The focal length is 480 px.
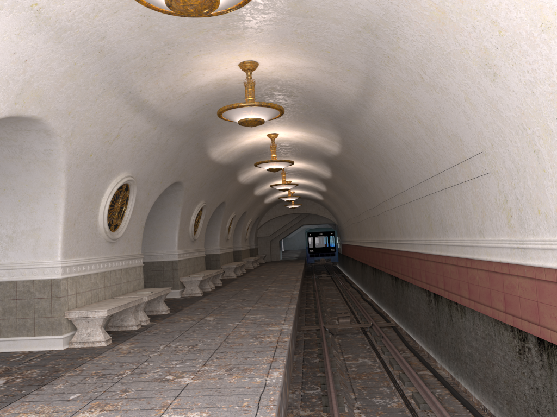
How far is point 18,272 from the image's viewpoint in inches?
266

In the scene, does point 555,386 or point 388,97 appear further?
point 388,97

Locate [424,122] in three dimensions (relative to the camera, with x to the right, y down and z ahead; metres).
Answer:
(1.93, -1.14, 6.38)

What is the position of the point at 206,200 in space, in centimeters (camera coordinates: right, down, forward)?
(-219, -24, 1479)

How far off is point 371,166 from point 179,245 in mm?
5487

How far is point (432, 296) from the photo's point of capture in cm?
890

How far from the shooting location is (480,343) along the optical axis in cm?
647

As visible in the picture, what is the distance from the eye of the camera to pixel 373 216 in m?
14.7

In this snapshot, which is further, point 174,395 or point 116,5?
point 116,5

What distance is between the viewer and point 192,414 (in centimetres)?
381

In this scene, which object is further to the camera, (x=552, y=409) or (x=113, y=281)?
(x=113, y=281)

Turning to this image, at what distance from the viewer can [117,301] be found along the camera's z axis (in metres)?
7.78

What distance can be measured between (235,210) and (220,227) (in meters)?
1.89

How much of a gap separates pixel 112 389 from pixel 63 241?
9.56 feet

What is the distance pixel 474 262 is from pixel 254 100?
3.82 metres

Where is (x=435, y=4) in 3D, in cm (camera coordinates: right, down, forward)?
(134, -175, 412)

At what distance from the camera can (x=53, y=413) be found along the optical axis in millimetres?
4008

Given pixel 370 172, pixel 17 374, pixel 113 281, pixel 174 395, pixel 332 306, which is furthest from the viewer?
pixel 332 306

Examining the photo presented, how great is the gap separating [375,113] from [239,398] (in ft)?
16.9

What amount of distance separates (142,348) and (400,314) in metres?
7.74

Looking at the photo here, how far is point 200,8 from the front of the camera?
139 inches

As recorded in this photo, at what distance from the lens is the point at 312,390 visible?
7.52 m

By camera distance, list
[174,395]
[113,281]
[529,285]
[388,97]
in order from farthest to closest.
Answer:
1. [113,281]
2. [388,97]
3. [529,285]
4. [174,395]
